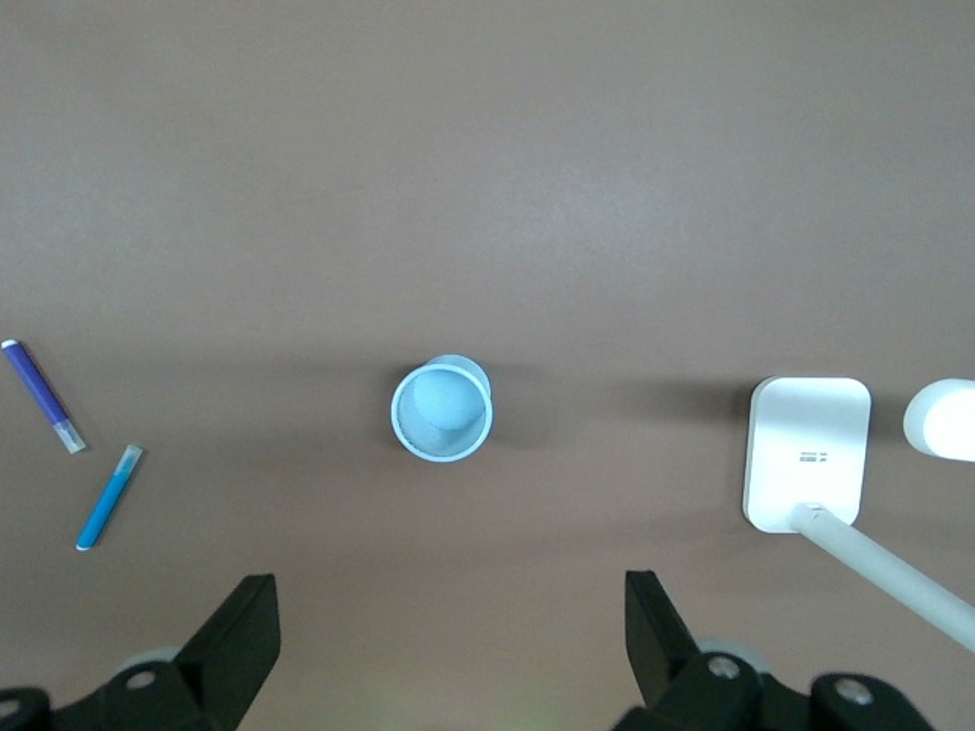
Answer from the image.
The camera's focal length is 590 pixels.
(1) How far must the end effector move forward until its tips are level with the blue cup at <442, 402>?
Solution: 44.3 cm
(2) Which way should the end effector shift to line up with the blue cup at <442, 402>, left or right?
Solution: Left
